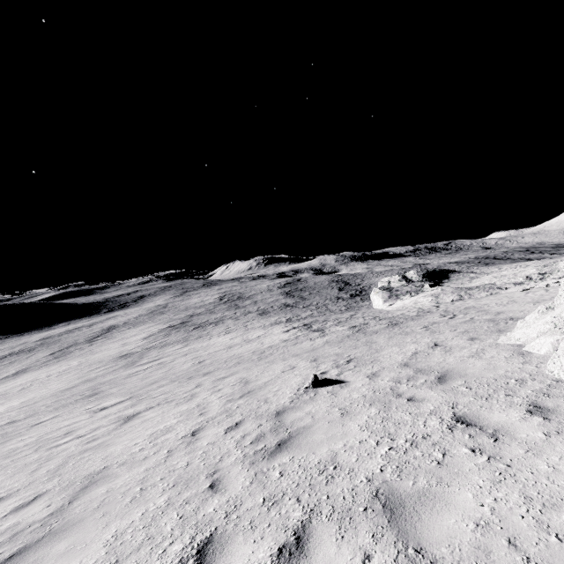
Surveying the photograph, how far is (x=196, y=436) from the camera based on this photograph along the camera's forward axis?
682 centimetres

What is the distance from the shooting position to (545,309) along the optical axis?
8.38m

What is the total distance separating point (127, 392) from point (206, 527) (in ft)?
42.7

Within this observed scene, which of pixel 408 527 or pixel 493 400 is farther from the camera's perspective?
pixel 493 400

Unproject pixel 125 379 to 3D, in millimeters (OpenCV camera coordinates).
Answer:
(-10426, 6491, 18797)

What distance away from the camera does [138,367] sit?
2402 centimetres

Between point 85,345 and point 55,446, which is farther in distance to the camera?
point 85,345

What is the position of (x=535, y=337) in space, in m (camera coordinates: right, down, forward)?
(6.79, 1.48, 7.55)

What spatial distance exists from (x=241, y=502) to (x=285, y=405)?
3.59 meters

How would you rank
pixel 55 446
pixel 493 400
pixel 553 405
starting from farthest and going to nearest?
pixel 55 446, pixel 493 400, pixel 553 405

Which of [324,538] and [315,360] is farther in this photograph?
[315,360]

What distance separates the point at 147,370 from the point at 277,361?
12.1m

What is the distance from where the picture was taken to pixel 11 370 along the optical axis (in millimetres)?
46062

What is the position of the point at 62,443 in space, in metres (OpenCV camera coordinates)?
(-6.80, 5.00, 8.72)

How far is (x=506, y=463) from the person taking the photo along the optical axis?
3381 millimetres

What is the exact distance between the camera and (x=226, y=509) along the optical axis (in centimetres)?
386

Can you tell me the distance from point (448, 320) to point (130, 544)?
50.7ft

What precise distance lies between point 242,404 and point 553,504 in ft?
23.0

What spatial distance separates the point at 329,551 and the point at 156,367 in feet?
69.0

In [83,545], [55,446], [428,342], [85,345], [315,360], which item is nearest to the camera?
[83,545]

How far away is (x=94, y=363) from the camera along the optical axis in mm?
35906

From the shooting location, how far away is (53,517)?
4785mm

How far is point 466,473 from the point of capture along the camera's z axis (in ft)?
11.1
